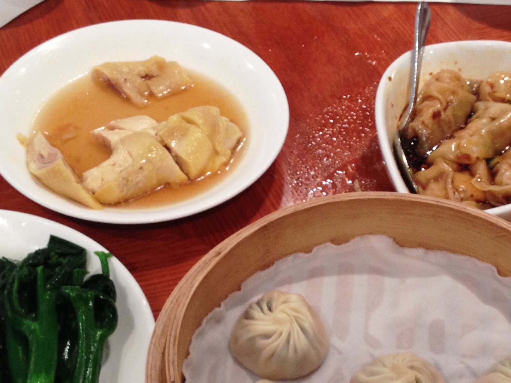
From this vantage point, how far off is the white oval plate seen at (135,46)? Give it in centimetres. approximately 51.2 cm
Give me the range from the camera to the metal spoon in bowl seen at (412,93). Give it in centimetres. approximately 44.8 cm
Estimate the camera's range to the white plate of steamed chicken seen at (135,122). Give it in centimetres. approximately 47.2 cm
